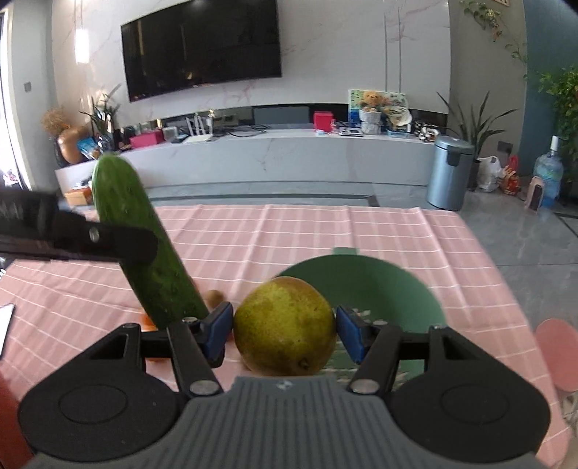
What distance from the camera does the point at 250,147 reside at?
5.430 ft

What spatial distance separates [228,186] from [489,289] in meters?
1.63

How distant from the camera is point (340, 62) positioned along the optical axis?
1505mm

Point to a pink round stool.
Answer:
(558, 339)

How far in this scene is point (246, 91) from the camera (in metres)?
1.69

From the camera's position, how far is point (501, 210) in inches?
52.98

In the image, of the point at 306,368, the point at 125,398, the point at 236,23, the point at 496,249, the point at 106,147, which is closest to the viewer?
the point at 125,398

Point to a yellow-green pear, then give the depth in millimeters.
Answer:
(286,324), 114 millimeters

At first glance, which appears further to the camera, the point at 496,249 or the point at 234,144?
the point at 234,144

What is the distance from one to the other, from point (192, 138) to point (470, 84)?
2.06 metres

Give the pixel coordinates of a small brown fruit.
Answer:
(215, 298)

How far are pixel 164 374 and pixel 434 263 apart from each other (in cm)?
43.3

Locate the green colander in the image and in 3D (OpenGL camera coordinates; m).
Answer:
(381, 286), at (0.108, -0.060, -0.302)

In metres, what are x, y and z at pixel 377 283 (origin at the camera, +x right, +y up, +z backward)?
(0.103, -0.057, -0.304)

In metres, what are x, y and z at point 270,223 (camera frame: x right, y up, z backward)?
(-0.038, 0.022, -0.543)

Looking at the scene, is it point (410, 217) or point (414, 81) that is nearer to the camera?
point (410, 217)

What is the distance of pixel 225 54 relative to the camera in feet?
4.79

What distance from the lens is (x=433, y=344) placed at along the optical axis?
0.07 m

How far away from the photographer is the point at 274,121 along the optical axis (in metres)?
1.82

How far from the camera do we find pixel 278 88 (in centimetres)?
165.3

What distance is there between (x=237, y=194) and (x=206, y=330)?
5.213 feet
